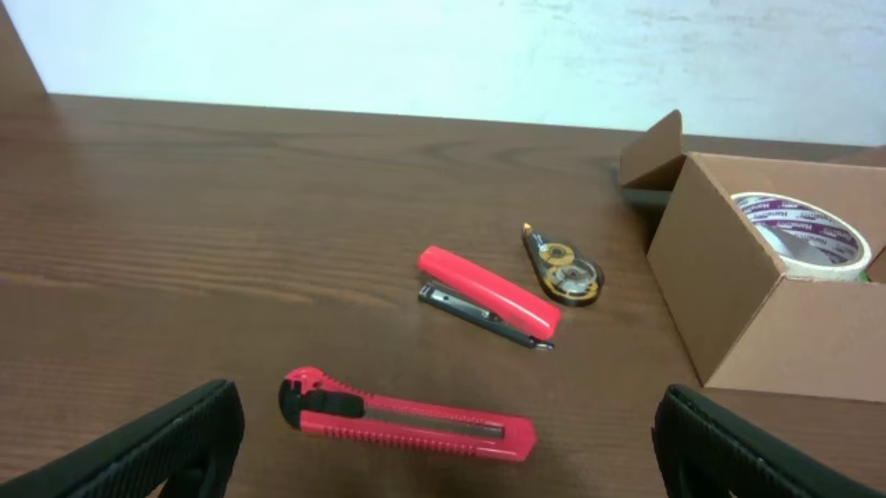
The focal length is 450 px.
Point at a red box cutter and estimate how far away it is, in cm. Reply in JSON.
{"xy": [327, 408], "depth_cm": 24.6}
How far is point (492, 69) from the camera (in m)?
0.56
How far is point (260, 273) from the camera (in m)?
0.35
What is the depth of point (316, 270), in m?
0.35
